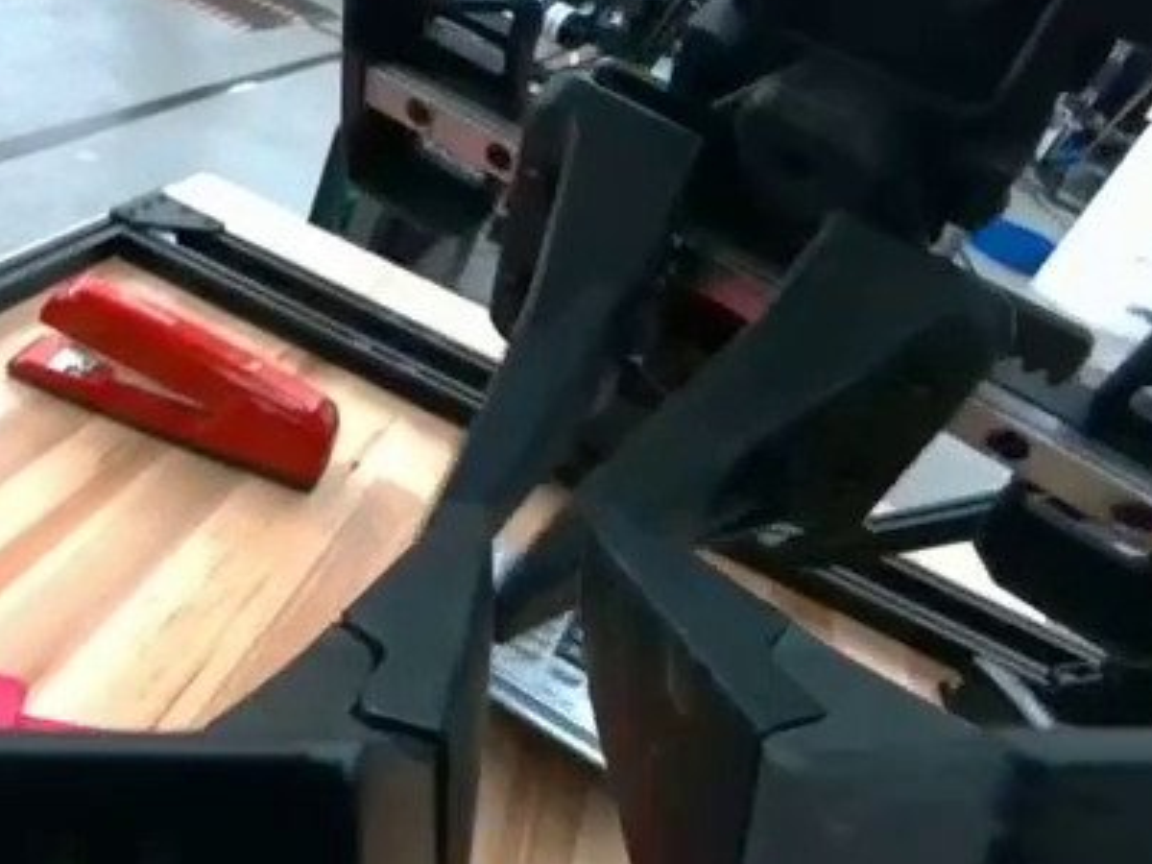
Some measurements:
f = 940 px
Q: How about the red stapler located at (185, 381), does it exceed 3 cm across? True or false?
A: True
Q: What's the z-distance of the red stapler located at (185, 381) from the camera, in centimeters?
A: It's 50.2 cm away.
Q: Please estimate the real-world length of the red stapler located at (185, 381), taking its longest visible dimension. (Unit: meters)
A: I make the red stapler located at (185, 381) about 0.171 m.
